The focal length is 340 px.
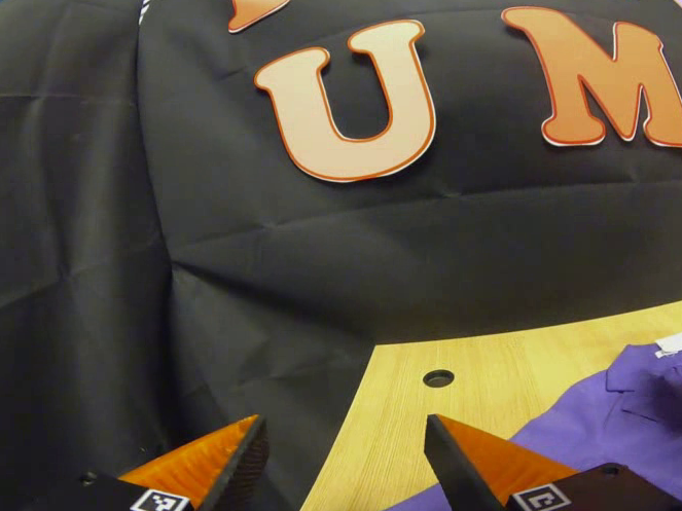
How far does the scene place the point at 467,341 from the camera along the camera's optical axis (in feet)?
2.127

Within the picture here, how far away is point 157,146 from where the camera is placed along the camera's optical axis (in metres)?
0.674

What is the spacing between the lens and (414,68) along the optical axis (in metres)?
0.484

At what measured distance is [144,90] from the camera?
24.84 inches

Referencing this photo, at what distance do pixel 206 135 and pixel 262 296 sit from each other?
0.444m

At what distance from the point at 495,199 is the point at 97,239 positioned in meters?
0.779

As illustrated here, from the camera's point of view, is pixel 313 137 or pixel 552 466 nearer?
pixel 552 466

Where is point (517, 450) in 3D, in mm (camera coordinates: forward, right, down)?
(95, 71, 86)

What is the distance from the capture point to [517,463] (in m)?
0.085

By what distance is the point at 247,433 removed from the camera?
12.2 centimetres

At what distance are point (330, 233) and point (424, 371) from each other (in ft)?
1.169

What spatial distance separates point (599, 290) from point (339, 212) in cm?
57.2

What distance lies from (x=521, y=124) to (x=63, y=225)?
0.877m

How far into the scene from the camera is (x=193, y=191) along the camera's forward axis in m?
0.698

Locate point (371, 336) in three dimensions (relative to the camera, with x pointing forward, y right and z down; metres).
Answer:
(0.727, 0.071, 0.210)

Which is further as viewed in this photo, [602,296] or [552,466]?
[602,296]

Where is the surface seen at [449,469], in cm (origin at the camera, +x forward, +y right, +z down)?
(10.2, 4.5, 9.8)

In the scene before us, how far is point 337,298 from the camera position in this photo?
695 mm

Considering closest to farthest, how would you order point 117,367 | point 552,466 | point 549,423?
point 552,466, point 549,423, point 117,367

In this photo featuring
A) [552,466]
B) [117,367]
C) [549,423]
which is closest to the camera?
[552,466]

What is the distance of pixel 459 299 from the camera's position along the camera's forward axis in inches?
24.72

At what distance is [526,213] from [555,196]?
0.069m

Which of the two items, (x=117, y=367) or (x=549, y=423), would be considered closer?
(x=549, y=423)
